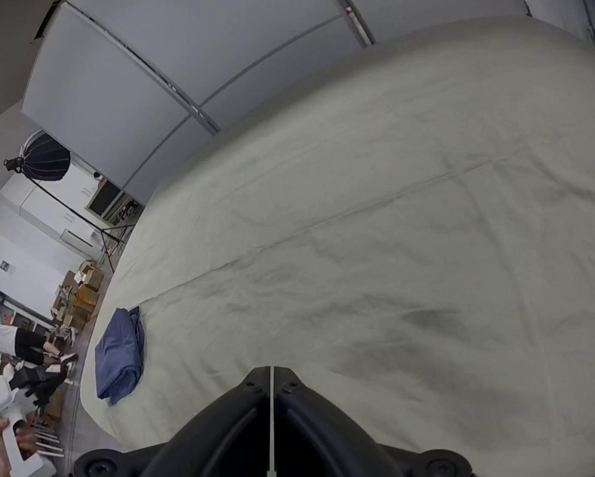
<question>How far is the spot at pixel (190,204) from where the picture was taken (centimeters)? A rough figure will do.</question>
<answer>67 cm</answer>
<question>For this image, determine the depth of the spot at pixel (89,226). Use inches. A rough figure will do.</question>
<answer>168 in</answer>
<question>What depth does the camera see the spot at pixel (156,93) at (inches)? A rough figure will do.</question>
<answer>44 in</answer>
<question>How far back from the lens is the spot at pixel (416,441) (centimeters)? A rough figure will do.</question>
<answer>14 cm</answer>
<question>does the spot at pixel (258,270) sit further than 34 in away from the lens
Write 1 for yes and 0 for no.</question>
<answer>0</answer>
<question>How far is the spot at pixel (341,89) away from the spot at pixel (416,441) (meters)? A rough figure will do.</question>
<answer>0.71 m</answer>
